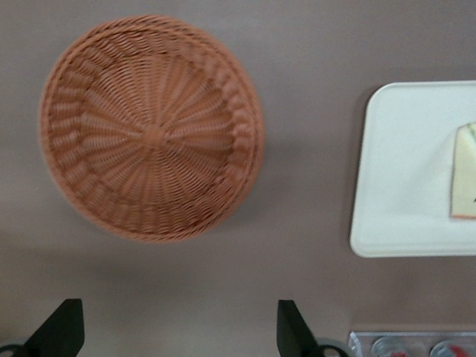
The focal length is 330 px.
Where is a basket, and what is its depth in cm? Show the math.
Location: (152, 126)
Opposite edges: (151, 16), (151, 241)
Size in pixels = 241 - 16 = 225 px
Physical size ~ 28.9 cm
Depth = focal length * physical size / size in pixels = 330 * 28.9 / 225 = 42.4 cm
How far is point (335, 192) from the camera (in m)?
0.507
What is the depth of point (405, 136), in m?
0.474
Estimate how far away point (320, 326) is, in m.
0.592
